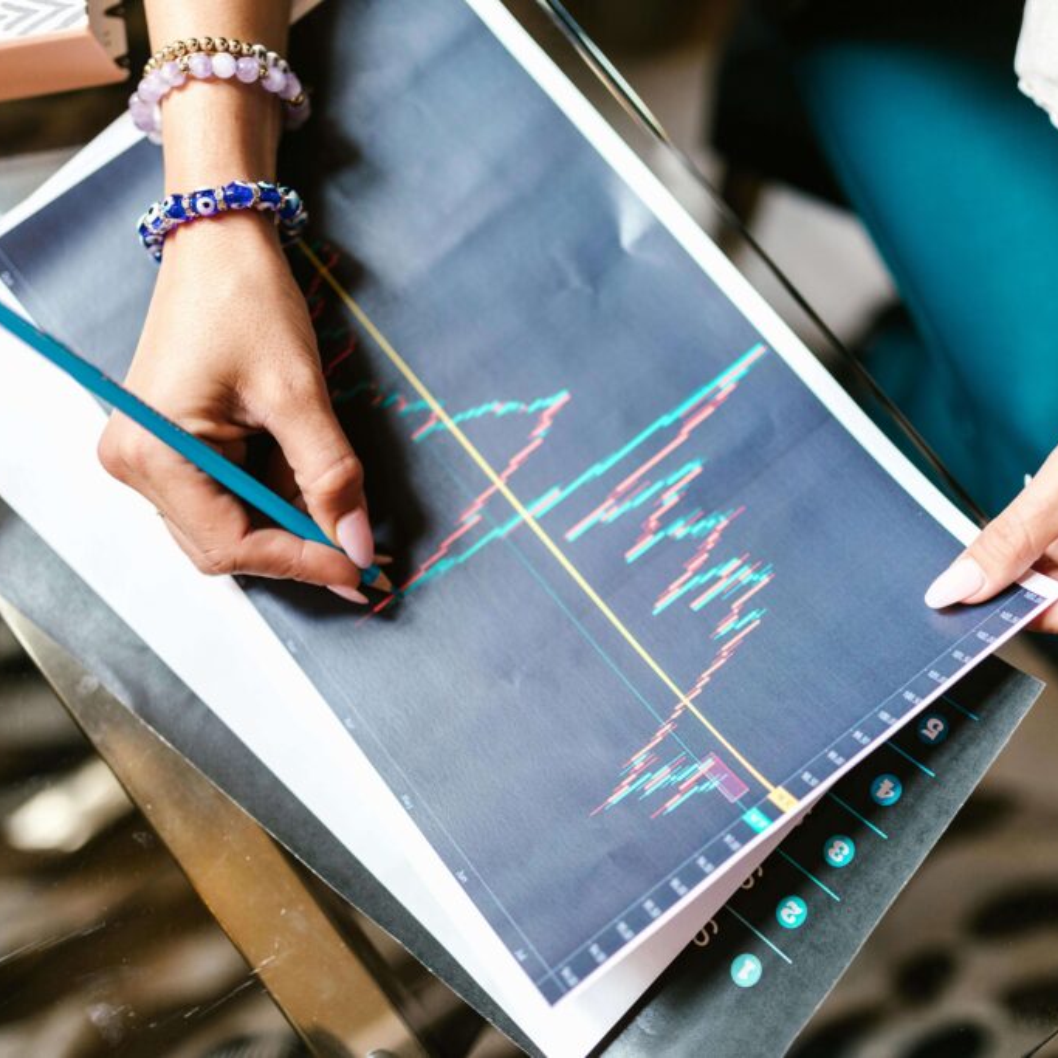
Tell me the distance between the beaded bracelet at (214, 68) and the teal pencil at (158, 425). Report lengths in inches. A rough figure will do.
roughly 6 inches
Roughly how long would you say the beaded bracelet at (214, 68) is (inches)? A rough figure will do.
roughly 2 inches
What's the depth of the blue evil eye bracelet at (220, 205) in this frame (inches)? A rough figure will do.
roughly 22 inches
